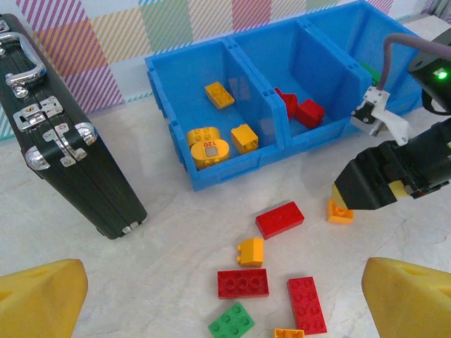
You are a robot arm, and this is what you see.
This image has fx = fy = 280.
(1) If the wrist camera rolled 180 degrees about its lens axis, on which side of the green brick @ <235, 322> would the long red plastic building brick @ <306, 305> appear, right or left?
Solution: left
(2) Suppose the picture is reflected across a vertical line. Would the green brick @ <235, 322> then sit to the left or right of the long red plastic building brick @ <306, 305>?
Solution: right
